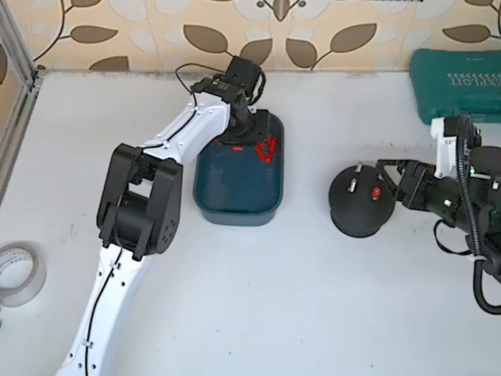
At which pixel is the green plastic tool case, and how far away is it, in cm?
(489, 86), 113.7 cm
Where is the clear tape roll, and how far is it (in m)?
(14, 273), 0.924 m
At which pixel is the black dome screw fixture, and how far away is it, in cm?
(354, 201), 90.3 cm
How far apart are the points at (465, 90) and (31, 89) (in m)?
0.984
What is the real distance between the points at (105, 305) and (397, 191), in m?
0.432
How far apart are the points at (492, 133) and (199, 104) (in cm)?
67.9
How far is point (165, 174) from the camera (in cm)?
65.1
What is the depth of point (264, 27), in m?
1.169
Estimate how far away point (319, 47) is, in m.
1.224
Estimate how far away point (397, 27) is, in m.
1.167
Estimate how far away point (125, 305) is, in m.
0.663
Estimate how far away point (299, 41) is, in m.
1.213
